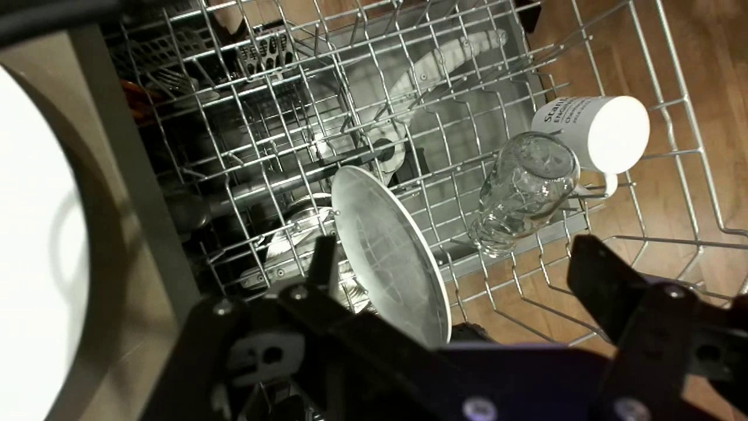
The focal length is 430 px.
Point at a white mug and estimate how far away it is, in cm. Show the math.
Location: (616, 134)
Endpoints: (565, 97), (637, 161)
Span in pixels = sqrt((637 - 565)^2 + (161 - 97)^2) = 96 px
Physical span: about 10.5 cm
Distance from the camera = focal length * physical span / span in pixels = 430 * 10.5 / 96 = 47.0 cm
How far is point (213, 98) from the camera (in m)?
0.49
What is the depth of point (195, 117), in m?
0.49
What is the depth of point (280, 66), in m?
0.50
